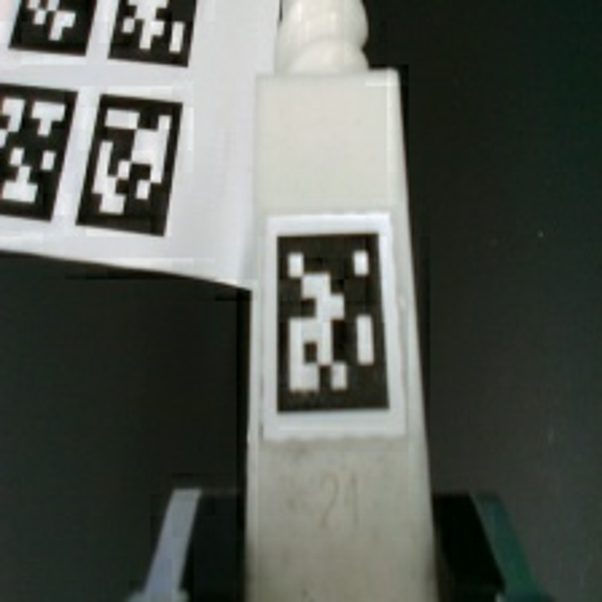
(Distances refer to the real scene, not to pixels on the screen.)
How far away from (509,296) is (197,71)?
0.18m

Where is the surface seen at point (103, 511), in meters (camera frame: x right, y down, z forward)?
(-0.088, 0.053, 0.186)

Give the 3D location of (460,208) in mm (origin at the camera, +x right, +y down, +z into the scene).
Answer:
(79, -25, 216)

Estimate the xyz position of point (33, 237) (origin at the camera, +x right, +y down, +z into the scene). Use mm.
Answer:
(-137, -17, 215)

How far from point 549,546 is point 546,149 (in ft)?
0.37

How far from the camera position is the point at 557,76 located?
0.23 metres

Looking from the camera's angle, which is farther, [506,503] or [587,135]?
[587,135]

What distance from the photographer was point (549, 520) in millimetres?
183

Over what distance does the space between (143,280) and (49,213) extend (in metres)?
0.06

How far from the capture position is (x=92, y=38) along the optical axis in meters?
0.24

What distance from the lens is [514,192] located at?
0.22 meters

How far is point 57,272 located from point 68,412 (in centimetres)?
4.2

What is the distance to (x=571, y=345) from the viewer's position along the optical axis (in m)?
0.20

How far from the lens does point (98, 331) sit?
0.671ft

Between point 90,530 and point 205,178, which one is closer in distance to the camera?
point 90,530

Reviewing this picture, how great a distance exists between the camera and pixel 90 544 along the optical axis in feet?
0.60

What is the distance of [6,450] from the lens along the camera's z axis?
19.3 cm

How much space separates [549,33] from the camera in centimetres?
23.9

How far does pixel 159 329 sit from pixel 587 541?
0.649ft

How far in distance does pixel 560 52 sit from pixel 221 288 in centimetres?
19.9
